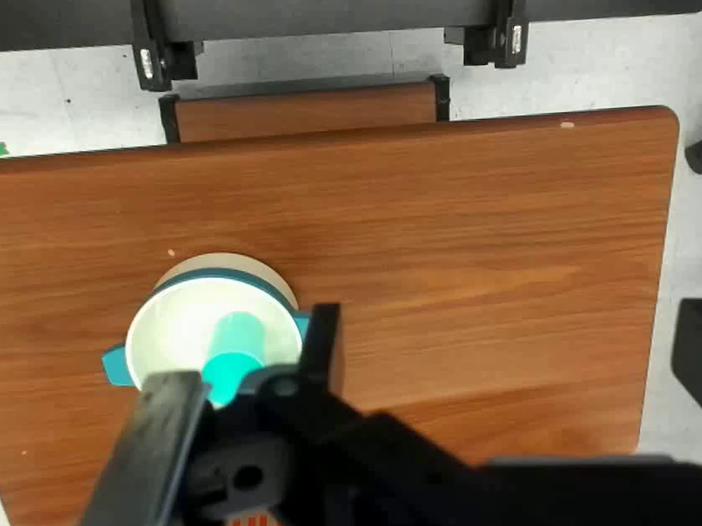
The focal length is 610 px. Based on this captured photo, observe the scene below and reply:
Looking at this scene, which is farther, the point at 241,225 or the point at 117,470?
the point at 241,225

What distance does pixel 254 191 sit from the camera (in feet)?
1.54

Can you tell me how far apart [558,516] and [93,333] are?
1.608 feet

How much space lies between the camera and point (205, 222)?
477mm

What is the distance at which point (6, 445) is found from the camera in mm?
547

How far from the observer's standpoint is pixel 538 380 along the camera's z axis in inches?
21.82

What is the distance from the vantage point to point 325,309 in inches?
5.83

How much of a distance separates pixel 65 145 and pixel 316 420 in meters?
1.25

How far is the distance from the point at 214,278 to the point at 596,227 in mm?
307

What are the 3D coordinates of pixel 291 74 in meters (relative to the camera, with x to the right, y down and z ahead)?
(-0.112, -0.363, 1.191)

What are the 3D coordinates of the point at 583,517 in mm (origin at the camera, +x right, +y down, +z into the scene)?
(32, 35, 83)

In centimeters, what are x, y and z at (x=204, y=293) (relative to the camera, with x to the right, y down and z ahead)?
(-10.2, 2.1, 44.3)

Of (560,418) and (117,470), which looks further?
(560,418)

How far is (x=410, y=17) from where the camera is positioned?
1.501ft

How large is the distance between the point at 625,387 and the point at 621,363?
28 millimetres

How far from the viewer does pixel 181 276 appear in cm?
44.2

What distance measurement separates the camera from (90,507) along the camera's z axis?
0.09m

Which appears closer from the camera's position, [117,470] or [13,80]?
[117,470]

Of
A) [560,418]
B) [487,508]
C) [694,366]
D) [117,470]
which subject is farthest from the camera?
[560,418]

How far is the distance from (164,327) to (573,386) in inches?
14.36

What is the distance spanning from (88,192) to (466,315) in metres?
0.31

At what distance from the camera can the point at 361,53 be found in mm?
1185

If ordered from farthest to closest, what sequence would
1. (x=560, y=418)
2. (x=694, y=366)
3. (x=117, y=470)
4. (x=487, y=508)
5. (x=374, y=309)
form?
(x=560, y=418) > (x=374, y=309) > (x=694, y=366) > (x=117, y=470) > (x=487, y=508)
